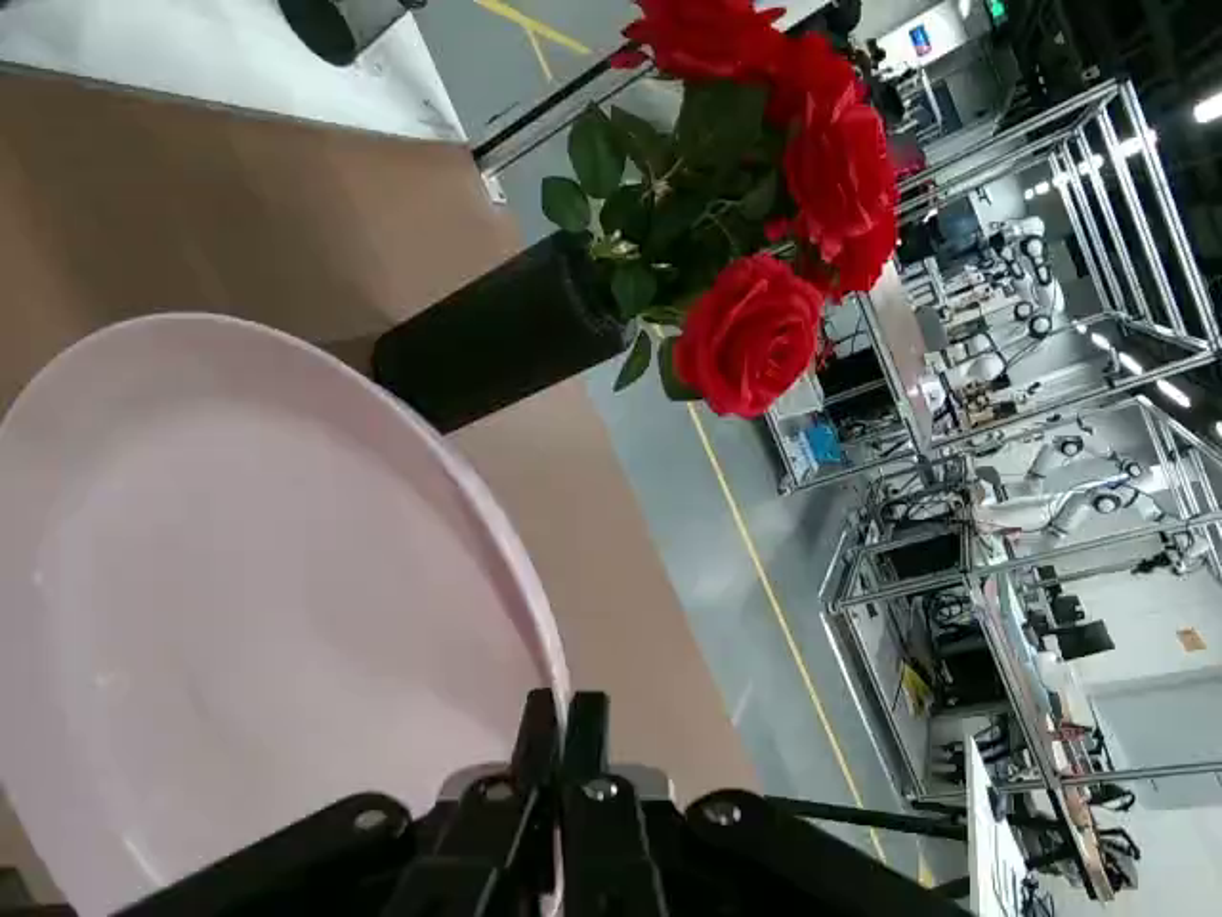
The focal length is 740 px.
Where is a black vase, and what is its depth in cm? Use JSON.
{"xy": [531, 323], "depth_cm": 50.5}
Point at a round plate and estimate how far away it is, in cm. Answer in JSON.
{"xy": [273, 606], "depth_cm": 18.5}
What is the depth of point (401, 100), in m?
0.73
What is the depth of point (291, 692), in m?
0.19
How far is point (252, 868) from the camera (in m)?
0.09
